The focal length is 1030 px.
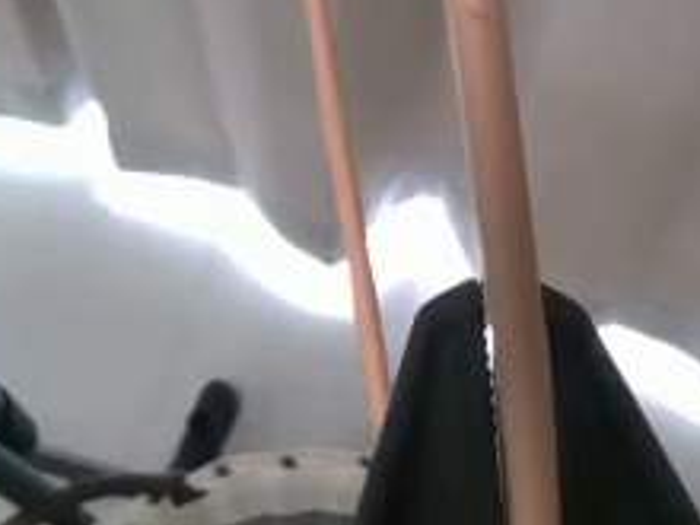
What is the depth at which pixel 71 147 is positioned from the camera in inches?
45.75

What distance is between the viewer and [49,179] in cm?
114.7

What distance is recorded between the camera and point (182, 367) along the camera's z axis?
3.591ft

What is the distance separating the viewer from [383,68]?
74.9cm

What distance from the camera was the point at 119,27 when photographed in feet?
2.620

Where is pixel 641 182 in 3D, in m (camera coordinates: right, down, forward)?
(0.214, -0.058, 0.755)

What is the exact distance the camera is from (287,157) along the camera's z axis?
2.739 feet

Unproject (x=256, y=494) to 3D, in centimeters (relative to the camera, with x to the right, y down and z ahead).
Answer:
(-5.7, 14.2, 62.7)

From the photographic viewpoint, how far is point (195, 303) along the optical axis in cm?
111.4

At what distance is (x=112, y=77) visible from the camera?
0.870 meters

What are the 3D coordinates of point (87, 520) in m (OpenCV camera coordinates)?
(-0.151, 0.149, 0.594)

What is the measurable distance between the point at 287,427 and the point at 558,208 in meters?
0.402

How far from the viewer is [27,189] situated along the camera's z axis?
1.149 meters

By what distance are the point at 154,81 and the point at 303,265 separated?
1.062ft
